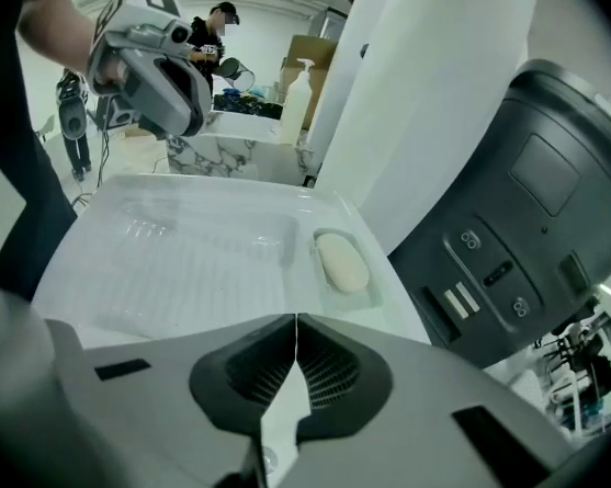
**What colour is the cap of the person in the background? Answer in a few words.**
Black

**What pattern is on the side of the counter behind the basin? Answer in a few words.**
Grey marble-like veining

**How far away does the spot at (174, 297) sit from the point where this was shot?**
0.171 m

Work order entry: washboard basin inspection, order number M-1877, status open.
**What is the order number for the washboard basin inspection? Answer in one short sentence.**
The order number is M-1877.

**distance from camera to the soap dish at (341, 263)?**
0.229 m

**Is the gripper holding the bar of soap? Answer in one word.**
No

